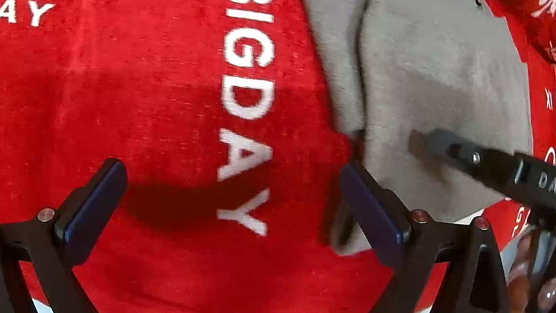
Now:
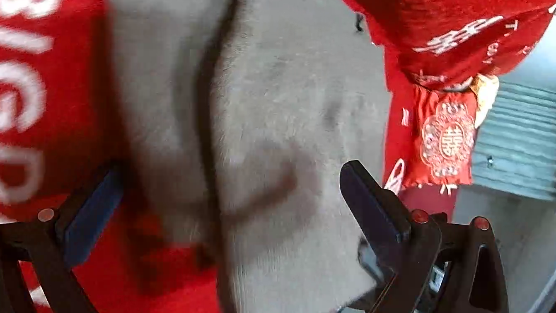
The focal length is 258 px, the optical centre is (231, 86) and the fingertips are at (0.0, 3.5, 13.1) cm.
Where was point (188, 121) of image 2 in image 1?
[354, 56]
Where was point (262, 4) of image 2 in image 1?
out of view
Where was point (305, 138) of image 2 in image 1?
[443, 80]
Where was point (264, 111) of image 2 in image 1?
[405, 56]
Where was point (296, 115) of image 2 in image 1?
[432, 62]
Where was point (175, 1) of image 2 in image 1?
out of view
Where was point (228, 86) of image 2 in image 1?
[372, 38]
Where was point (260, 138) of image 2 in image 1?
[405, 73]
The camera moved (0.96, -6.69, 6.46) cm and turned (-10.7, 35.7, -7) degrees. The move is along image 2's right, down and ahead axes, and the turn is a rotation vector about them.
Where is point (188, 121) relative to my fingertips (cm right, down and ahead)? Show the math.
In image 1: (354, 56)
Lens distortion: significant, but it mostly cancels in the depth
Without the rotation = (354, 56) rotated by (10.7, -35.7, 7) degrees = (191, 14)
Shift in y = 14 − 121 = -107 px
Pixels from centre = 14 − 86 = -72 px
Depth = (focal length × move down − pixels from centre × move ahead) / shift = (258 × (-6.69) − (-72) × 6.46) / (-107) = (-1726.02 − (-465.12)) / (-107) = -1260.9 / (-107) = 11.8 cm
Right of the camera = (x − centre x) × depth / focal length = (188 − 231) × 11.8 / 258 = -2.0 cm
Down from the camera = (y − centre y) × depth / focal length = (121 − 86) × 11.8 / 258 = 1.6 cm
Offset = (right, down, depth) − fingertips = (-2.0, 1.6, 11.8) − (0.0, 3.5, 13.1) = (-2.0, -1.9, -1.3) cm
If I closed now, would that point be between the fingertips? no
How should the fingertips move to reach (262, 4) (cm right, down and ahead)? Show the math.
In image 1: out of view, so can't triangulate
Depth by eye ≈ 15.6 cm
Right of the camera = (x − centre x) × depth / focal length = (262 − 231) × 15.6 / 258 = 1.9 cm
Down from the camera = (y − centre y) × depth / focal length = (4 − 86) × 15.6 / 258 = -5.0 cm
Offset = (right, down, depth) − fingertips = (1.9, -5.0, 15.6) − (0.0, 3.5, 13.1) = (1.9, -8.5, 2.5) cm
If I closed now, would that point be between the fingertips? no
